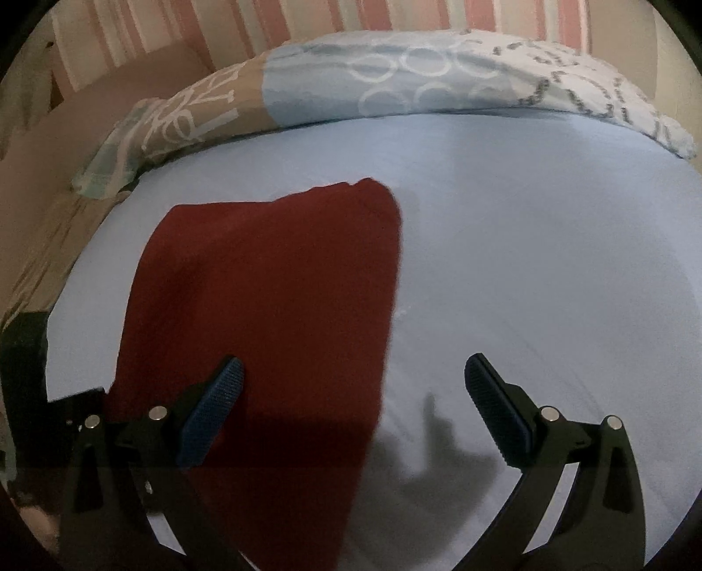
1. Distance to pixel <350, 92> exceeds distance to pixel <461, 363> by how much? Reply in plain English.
10.2in farther.
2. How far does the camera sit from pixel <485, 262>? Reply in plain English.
Roughly 8.0in from the viewpoint.
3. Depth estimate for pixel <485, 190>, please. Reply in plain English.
Depth: 10.1in.
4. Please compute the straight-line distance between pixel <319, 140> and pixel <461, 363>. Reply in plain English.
It comes to 16.5in.
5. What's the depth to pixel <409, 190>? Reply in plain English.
Around 11.0in.
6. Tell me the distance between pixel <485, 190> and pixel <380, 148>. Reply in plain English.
They're about 6.8in apart.
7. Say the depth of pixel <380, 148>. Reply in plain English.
Roughly 14.1in from the viewpoint.
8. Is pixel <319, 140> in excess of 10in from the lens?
Yes
